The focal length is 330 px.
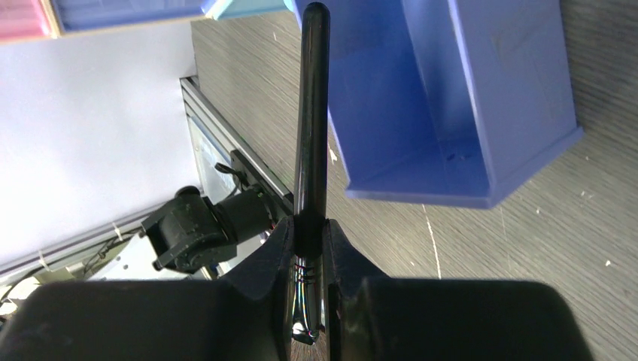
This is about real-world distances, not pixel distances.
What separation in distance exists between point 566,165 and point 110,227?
2.503 ft

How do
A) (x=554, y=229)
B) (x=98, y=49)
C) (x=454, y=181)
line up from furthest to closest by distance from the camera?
(x=98, y=49)
(x=554, y=229)
(x=454, y=181)

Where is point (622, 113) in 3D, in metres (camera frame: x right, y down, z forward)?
(0.118, -0.027, 0.124)

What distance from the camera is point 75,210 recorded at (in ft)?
1.978

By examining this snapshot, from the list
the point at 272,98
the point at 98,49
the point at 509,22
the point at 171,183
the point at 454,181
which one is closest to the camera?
the point at 509,22

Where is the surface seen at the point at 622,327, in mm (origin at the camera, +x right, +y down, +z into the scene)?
(144, 67, 152)

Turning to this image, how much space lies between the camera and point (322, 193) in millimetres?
137

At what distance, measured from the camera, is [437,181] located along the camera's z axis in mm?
129

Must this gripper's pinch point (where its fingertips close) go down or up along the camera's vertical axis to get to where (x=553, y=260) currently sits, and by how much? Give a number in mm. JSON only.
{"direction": "down", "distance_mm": 21}

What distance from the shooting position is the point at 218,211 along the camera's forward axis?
406mm

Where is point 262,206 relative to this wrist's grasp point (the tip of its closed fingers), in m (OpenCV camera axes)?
(-0.065, 0.010, 0.271)

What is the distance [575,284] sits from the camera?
16.2cm

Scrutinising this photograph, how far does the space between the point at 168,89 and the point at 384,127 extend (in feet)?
1.761

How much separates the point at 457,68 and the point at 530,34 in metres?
0.056

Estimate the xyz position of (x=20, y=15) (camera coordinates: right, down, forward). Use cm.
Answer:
(-13.1, -7.5, 14.4)

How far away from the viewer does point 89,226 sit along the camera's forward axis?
25.30 inches

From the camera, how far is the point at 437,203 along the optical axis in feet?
0.383

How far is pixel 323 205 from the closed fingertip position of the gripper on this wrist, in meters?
0.017

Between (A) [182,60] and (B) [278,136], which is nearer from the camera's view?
(B) [278,136]

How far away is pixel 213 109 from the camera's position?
523 millimetres

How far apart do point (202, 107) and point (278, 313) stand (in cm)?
53.6

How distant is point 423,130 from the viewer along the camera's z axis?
0.592 ft

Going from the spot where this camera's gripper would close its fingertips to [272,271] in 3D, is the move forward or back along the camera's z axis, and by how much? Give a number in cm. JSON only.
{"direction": "back", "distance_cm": 6.6}

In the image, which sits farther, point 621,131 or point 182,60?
point 182,60

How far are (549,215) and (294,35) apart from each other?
0.224 m

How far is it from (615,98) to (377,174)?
0.317 ft

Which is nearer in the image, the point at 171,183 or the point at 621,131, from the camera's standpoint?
the point at 621,131
